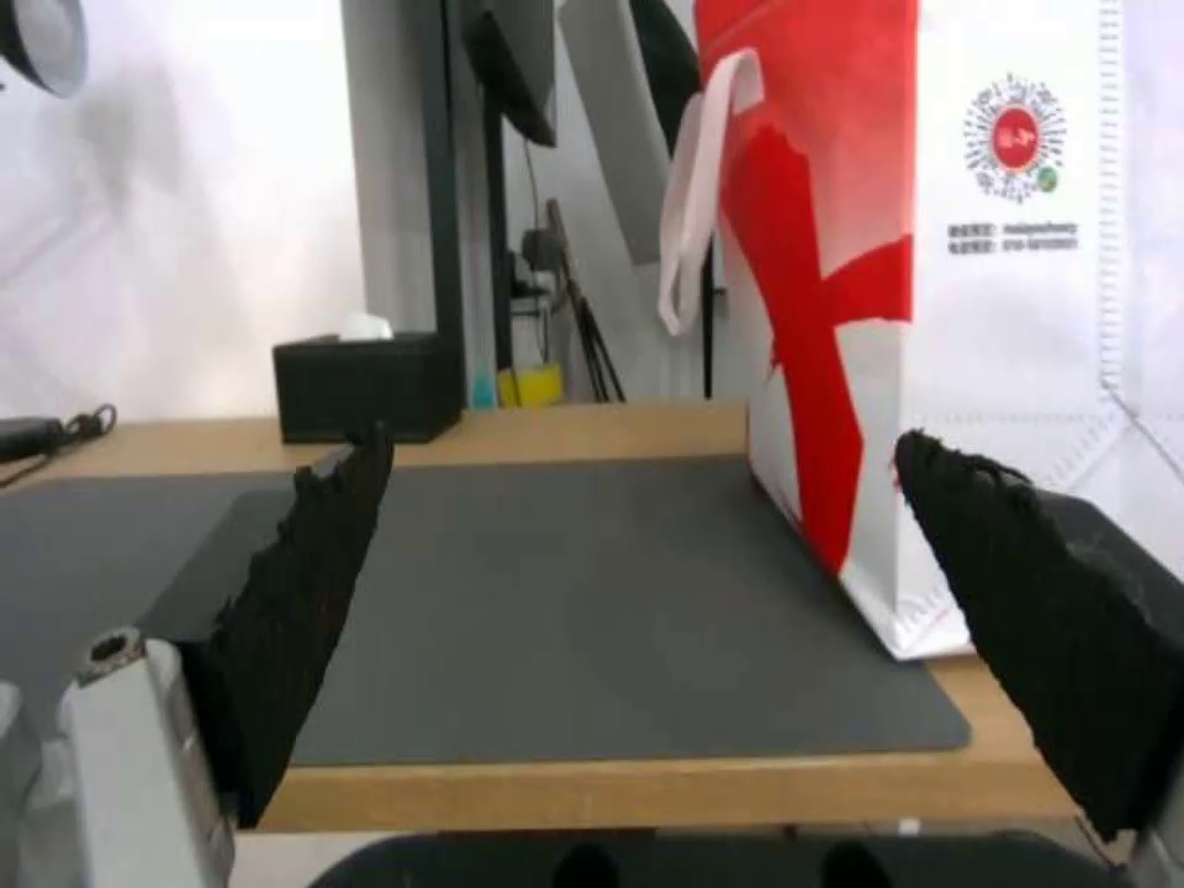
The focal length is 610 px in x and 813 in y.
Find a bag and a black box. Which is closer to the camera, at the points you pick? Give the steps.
Bag: at (907, 162), depth ≈ 27.9 cm
Black box: at (339, 386), depth ≈ 72.0 cm
Depths: 27.9 < 72.0
Closer: bag
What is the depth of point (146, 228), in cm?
87.4
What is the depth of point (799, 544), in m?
0.434
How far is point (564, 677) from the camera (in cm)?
31.0
